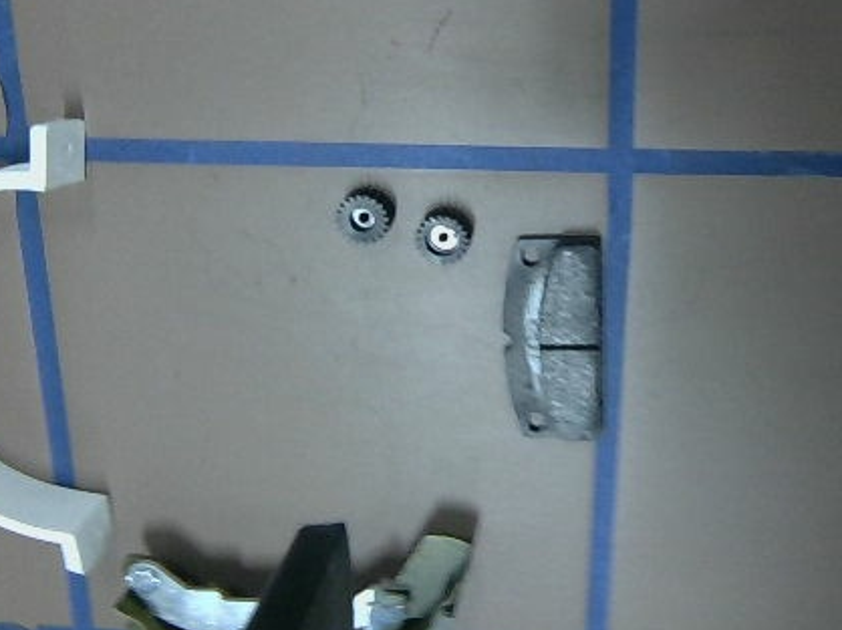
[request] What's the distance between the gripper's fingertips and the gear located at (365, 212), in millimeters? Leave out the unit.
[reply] 239
